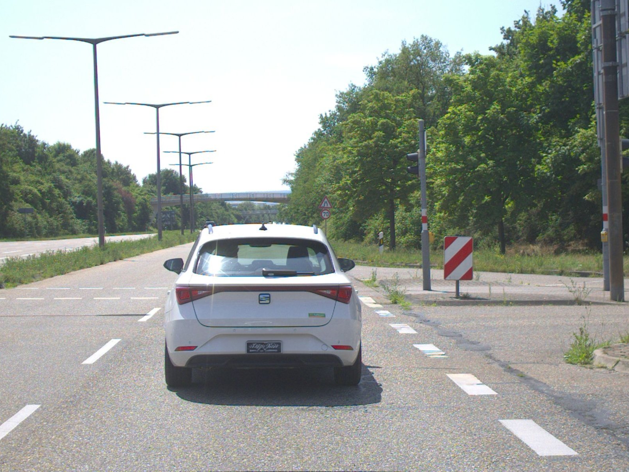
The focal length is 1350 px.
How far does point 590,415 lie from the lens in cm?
1036

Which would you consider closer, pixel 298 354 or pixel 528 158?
pixel 298 354

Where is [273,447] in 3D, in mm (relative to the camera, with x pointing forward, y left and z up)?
(8888, 268, -1383)

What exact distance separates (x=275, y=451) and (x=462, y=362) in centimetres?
564

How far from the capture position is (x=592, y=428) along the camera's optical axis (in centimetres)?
965

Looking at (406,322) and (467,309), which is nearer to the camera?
(406,322)

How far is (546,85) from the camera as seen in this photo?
49.9 metres

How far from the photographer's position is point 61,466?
8.18 metres

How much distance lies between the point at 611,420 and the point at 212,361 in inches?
122

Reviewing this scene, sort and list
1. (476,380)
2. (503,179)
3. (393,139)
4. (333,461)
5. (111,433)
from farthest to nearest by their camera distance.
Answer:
(393,139), (503,179), (476,380), (111,433), (333,461)

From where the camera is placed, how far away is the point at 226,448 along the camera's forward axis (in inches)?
344

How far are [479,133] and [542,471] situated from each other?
142ft

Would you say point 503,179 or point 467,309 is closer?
point 467,309

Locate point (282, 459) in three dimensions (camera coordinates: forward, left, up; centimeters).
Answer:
(838, 20, -138)

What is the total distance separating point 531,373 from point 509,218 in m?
35.6

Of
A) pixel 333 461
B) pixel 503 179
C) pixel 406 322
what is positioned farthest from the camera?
pixel 503 179

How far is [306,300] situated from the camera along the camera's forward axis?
1078cm

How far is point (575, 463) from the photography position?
26.9ft

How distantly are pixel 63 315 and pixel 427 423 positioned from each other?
1216 centimetres

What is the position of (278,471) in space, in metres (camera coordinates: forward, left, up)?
(7.98, 0.22, -1.39)

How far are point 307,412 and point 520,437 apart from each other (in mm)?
1989

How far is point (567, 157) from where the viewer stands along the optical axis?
45.7 m

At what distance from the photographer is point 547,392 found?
11789 mm
